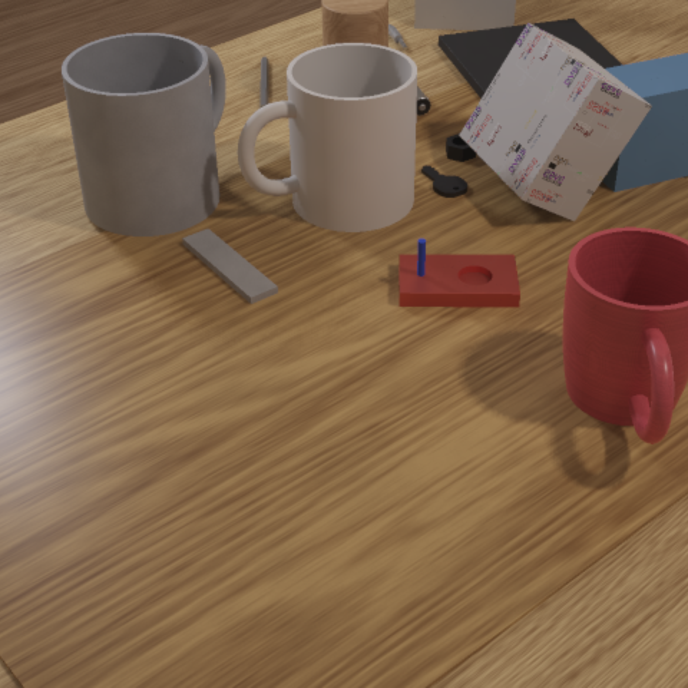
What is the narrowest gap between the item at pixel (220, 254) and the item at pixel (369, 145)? Around 36 mm
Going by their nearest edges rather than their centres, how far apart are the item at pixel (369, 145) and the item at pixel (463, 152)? Around 43 mm
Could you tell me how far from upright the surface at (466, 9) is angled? Around 0°
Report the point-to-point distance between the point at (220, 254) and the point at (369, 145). Around 110 mm
